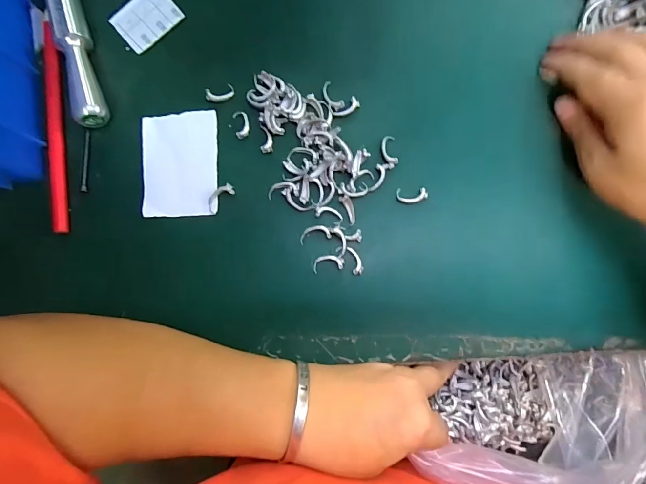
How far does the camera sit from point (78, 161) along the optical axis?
0.267 meters

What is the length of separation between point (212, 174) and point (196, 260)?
63mm

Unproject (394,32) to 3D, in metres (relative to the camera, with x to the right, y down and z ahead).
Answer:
(0.054, -0.157, 0.278)

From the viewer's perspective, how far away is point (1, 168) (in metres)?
0.235

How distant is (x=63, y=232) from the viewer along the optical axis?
26.0 cm

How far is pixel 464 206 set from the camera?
255mm

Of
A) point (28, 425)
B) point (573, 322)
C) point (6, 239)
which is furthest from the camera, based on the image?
point (6, 239)

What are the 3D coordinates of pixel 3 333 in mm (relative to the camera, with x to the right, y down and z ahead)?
(-171, 49, 198)

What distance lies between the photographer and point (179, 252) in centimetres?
26.1

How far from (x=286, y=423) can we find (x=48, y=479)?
10.8 centimetres

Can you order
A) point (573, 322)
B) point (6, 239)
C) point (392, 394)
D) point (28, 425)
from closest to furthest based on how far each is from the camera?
point (28, 425)
point (392, 394)
point (573, 322)
point (6, 239)

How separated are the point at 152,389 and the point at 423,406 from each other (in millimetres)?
156

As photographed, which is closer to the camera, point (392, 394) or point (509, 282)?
point (392, 394)

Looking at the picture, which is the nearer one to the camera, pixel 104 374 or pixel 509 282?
pixel 104 374

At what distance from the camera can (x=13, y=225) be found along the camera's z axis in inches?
11.02

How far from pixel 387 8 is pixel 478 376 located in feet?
1.001

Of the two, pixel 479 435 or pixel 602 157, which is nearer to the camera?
pixel 602 157

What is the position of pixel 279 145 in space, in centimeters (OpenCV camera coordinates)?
(-3.1, -7.0, 26.7)

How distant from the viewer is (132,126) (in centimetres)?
26.9

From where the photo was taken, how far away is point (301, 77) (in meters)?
0.270

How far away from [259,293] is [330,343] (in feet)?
0.199

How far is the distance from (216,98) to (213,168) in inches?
2.01

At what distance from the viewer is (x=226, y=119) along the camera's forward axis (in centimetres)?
27.1
